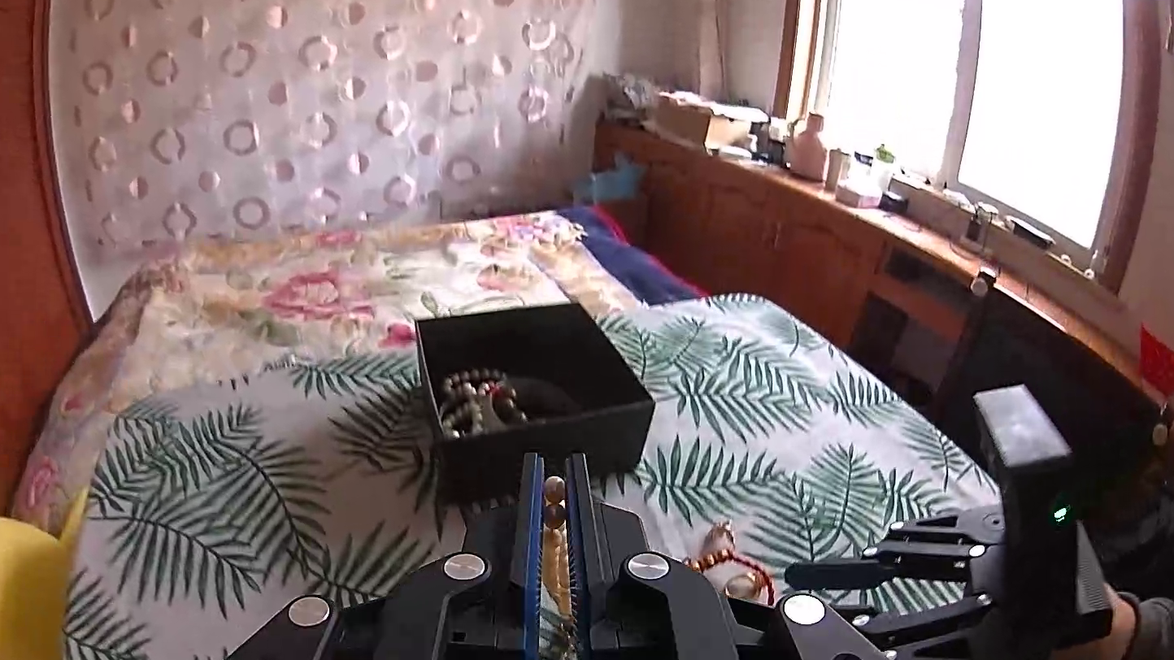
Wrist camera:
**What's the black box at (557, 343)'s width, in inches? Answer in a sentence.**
The black box at (557, 343) has a width of 5.7 inches.

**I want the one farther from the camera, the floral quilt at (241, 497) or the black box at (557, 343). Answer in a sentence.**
Of the floral quilt at (241, 497) and the black box at (557, 343), the camera is farther from the black box.

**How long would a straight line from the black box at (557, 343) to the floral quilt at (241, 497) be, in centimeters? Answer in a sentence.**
A string stretched from the black box at (557, 343) to the floral quilt at (241, 497) would measure 25.8 centimeters.

